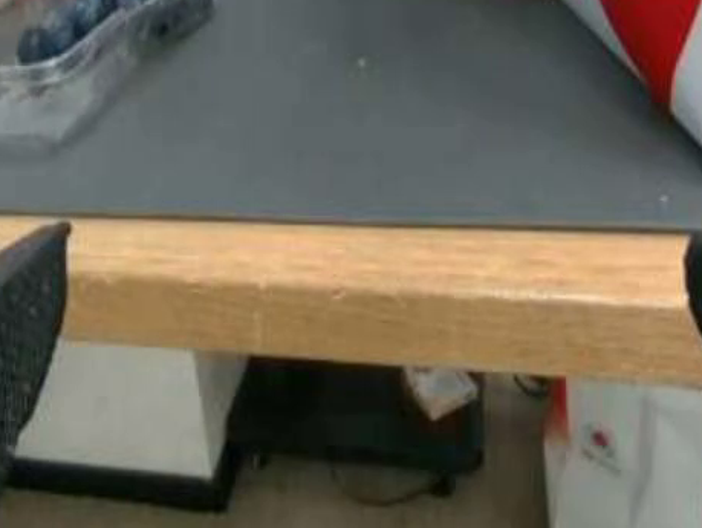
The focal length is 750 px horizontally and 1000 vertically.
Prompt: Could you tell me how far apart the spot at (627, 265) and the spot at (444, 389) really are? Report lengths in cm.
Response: 106.3 centimeters.

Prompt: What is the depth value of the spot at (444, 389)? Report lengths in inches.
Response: 50.6 inches.

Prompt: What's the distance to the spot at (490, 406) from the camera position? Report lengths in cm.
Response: 139.7 centimeters.

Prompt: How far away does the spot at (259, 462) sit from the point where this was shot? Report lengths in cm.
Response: 133.2 centimeters.

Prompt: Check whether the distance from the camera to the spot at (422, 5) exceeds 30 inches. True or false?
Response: False.

